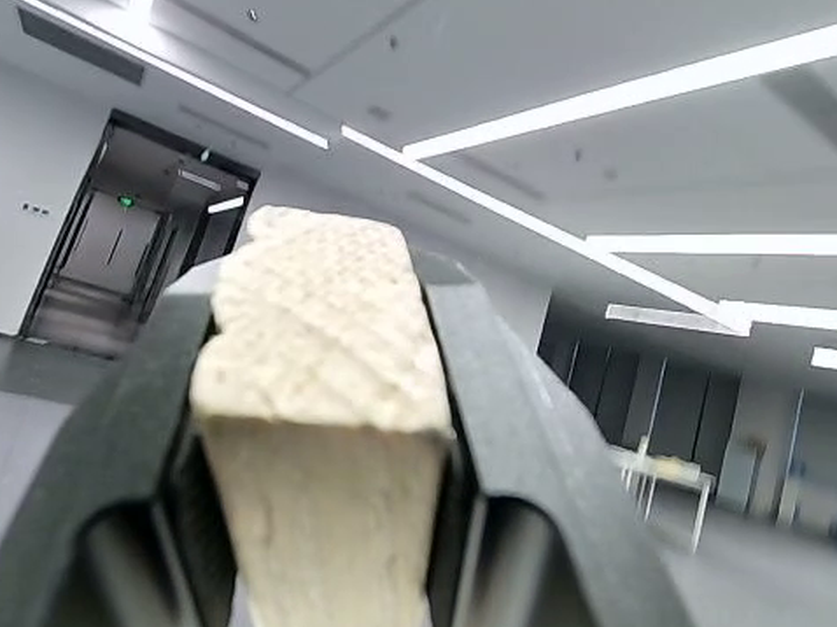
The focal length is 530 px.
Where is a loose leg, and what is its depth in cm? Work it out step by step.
Location: (310, 422)
Edge pixels: (198, 429), (450, 429)
Size in the image = 450 - 198 = 252 px
Physical size ≈ 2.9 cm
Depth = focal length × physical size / size in the image = 530 × 2.9 / 252 = 6.1 cm
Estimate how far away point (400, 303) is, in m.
0.073
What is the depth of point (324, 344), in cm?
6.8
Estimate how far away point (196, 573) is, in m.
0.062
